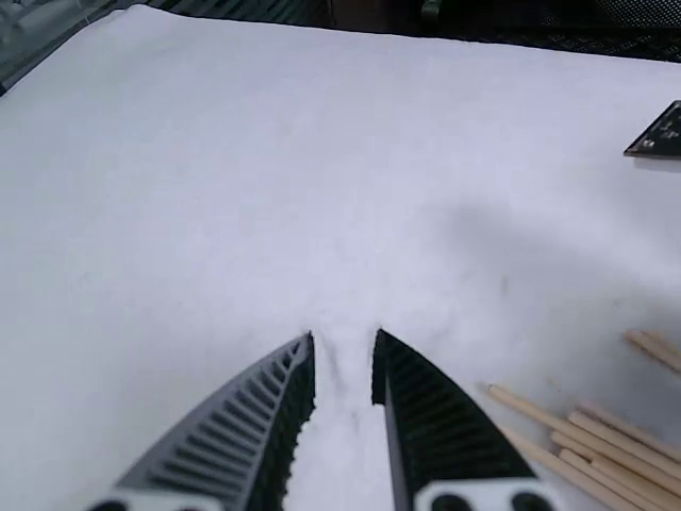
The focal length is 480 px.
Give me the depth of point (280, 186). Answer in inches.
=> 12.9 inches
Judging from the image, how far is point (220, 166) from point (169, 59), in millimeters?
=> 184 millimeters
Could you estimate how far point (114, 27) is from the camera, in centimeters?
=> 51.8 centimeters
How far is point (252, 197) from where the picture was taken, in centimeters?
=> 32.3 centimeters
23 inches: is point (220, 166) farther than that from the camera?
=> No
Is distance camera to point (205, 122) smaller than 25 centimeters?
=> No
